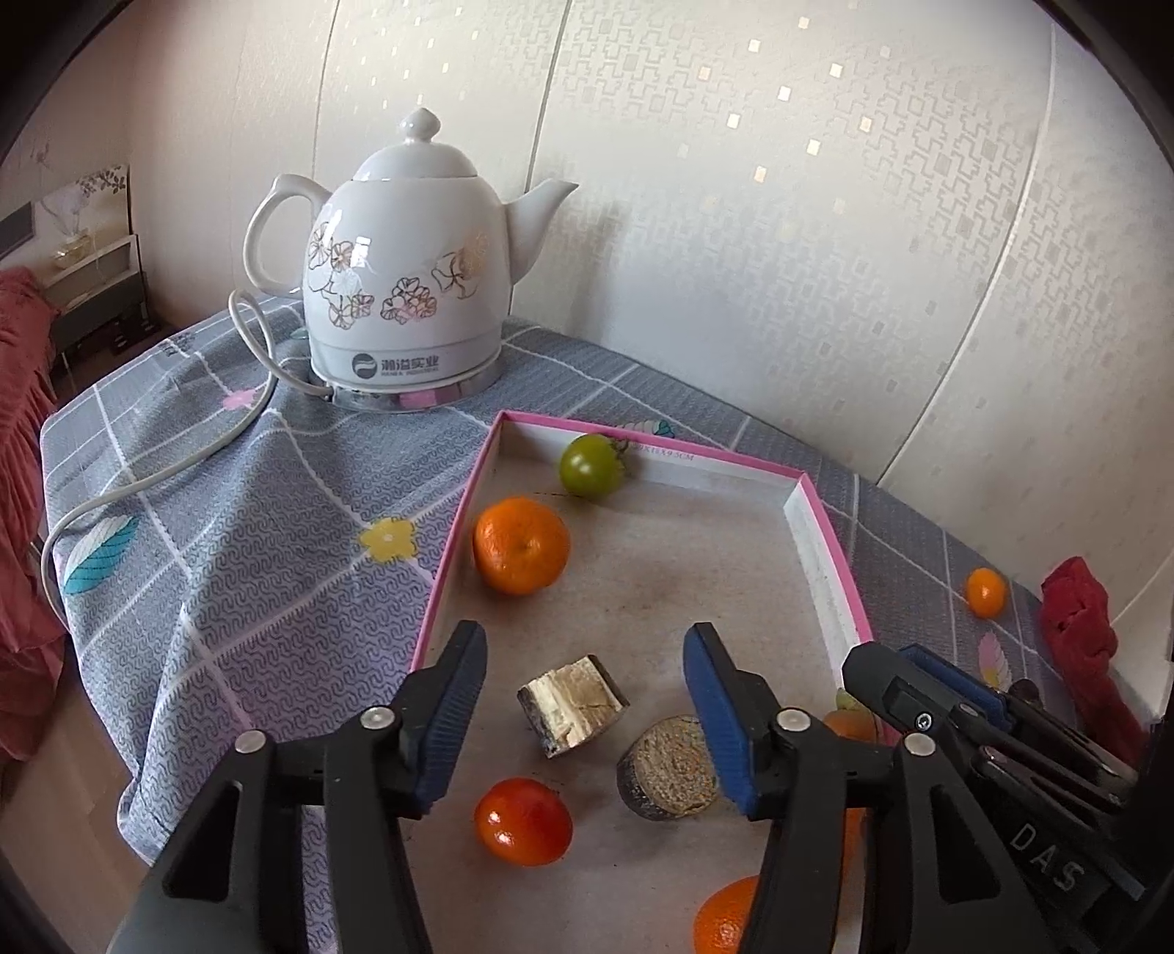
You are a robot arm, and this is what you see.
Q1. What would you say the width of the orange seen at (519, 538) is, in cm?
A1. Approximately 4.0 cm.

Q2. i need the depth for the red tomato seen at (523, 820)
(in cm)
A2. I'd estimate 10.7 cm.

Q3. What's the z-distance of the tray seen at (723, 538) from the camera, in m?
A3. Estimated at 0.240 m.

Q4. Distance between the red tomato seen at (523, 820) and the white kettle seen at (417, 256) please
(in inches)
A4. Just about 10.5 in.

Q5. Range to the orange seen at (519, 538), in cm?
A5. The orange seen at (519, 538) sits about 17.6 cm away.

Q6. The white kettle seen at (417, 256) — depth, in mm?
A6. That's 212 mm.

